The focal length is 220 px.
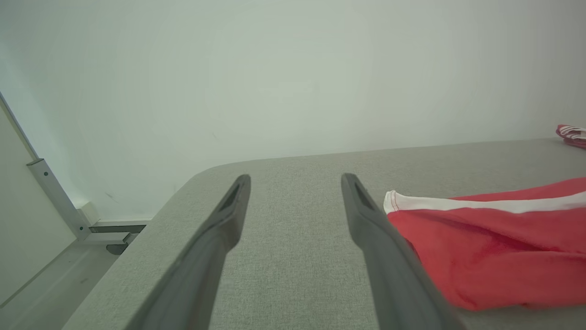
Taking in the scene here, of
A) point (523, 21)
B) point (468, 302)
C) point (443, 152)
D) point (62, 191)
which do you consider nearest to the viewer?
point (468, 302)

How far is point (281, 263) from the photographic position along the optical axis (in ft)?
0.873

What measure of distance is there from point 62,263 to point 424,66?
1.289 m

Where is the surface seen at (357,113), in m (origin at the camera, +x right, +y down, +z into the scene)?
(0.193, -0.180, 0.667)

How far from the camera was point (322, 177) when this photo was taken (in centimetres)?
42.0

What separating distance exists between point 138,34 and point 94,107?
284mm

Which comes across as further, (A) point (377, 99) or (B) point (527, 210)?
(A) point (377, 99)

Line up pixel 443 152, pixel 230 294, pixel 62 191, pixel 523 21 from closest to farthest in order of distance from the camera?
pixel 230 294
pixel 443 152
pixel 523 21
pixel 62 191

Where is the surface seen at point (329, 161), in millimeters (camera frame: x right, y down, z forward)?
(78, -27, 483)

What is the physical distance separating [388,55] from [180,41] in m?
0.575

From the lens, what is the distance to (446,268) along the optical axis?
0.690 feet

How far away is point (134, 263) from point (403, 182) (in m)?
0.431

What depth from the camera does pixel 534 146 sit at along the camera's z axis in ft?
1.497

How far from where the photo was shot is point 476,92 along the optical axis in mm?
624

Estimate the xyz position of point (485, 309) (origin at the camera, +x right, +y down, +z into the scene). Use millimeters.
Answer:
(170, 121, 187)

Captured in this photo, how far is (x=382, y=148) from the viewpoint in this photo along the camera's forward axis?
0.712 metres

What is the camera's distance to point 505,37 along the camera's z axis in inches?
22.08

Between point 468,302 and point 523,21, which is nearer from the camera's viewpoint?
point 468,302

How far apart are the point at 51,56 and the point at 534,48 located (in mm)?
1403

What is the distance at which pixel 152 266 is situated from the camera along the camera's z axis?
0.953 ft

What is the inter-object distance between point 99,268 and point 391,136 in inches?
43.34

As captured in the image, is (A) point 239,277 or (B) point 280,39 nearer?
(A) point 239,277

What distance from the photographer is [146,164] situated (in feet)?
2.520
